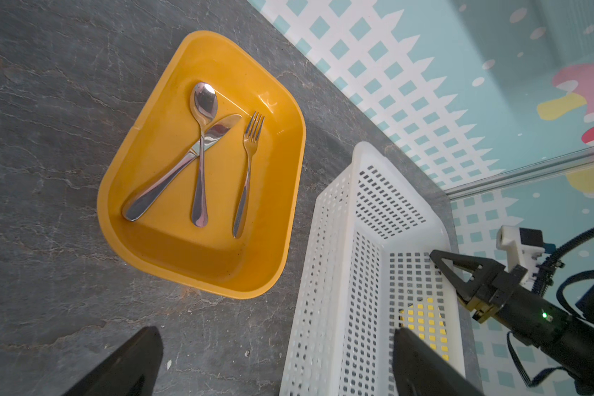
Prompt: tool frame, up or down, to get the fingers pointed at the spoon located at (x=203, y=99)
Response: It's up.

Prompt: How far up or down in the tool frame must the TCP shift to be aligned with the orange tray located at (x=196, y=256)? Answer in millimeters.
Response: Move the gripper 67 millimeters down.

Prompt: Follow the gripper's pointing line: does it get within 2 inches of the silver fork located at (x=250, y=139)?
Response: yes

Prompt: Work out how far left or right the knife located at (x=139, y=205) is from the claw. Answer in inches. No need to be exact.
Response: Best guess: 5 inches to the left.

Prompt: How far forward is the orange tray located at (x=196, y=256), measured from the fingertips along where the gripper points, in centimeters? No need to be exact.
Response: 14 centimeters ahead.

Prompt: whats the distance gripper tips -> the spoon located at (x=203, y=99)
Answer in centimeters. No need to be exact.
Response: 26 centimeters away.

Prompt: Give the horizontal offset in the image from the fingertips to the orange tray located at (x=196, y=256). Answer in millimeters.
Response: Close to 79 millimeters to the left.

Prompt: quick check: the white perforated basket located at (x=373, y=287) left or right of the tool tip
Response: Pretty sure it's right.

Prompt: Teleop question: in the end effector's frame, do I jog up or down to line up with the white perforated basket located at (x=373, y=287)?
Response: It's down in the gripper's frame.

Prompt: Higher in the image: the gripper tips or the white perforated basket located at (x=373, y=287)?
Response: The white perforated basket located at (x=373, y=287) is higher in the image.

